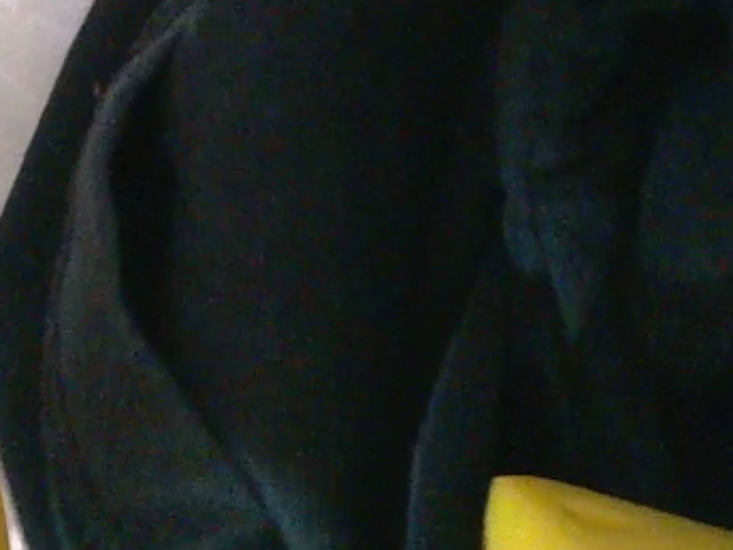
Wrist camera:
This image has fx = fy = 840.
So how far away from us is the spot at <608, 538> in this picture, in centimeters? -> 8.0cm.
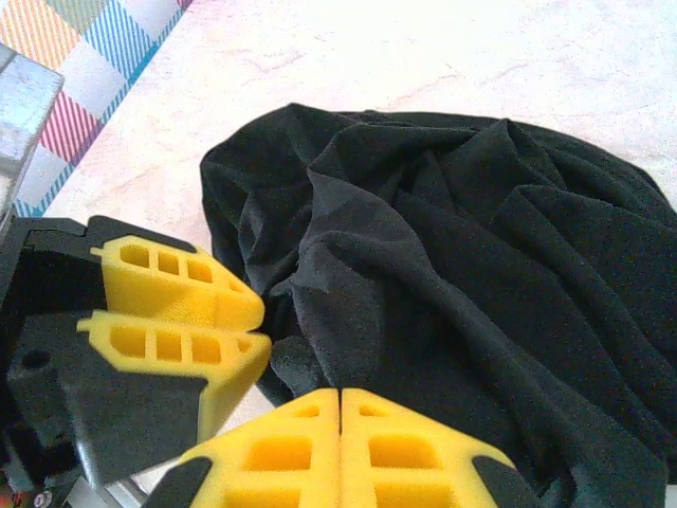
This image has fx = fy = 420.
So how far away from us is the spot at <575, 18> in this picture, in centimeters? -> 35.1cm.
